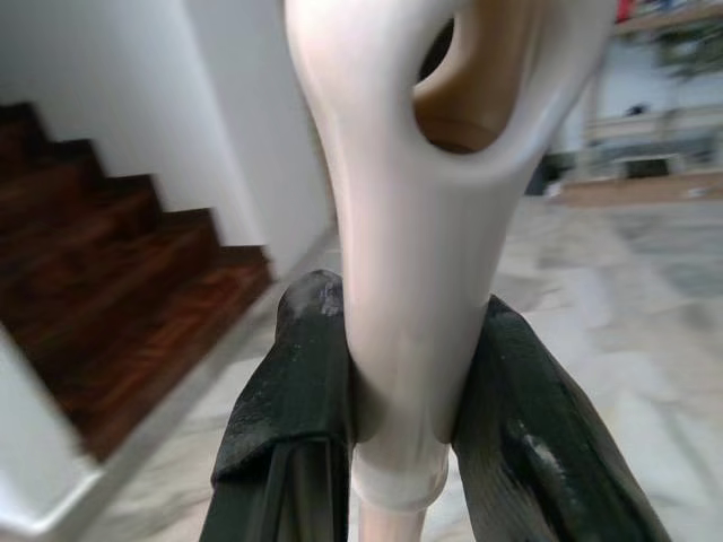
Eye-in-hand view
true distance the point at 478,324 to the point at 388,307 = 0.015 m
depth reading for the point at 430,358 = 0.067 m
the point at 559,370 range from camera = 0.071 m
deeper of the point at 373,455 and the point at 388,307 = The point at 373,455
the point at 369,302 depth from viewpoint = 0.062 m
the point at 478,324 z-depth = 0.068 m
